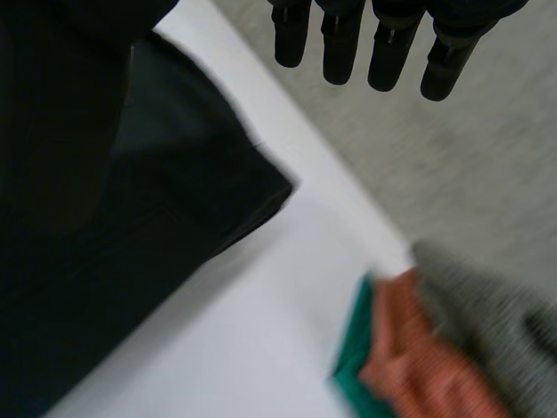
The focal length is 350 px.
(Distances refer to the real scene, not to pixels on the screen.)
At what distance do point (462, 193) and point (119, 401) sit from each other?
1.948ft

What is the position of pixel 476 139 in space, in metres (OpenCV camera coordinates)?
(0.319, -0.112, 0.565)

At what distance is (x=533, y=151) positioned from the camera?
542 millimetres

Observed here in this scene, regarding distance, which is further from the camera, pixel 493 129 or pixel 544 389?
pixel 493 129

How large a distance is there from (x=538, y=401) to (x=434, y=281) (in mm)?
92

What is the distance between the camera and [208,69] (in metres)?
0.44

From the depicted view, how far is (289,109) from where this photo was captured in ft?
1.99

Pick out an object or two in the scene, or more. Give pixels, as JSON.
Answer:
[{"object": "dark cloth", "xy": [109, 227]}]

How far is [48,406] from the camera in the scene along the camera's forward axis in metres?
0.14

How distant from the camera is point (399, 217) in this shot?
0.65 meters

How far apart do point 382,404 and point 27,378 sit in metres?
0.23

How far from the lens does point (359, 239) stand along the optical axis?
492 mm

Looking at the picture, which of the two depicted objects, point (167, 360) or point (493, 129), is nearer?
point (167, 360)

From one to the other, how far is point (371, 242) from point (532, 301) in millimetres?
326

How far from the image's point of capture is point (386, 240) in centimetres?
58.2

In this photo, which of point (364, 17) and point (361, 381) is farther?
point (364, 17)

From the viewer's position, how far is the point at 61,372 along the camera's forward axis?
0.15 metres

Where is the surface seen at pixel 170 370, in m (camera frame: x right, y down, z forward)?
(-0.058, 0.087, 0.188)
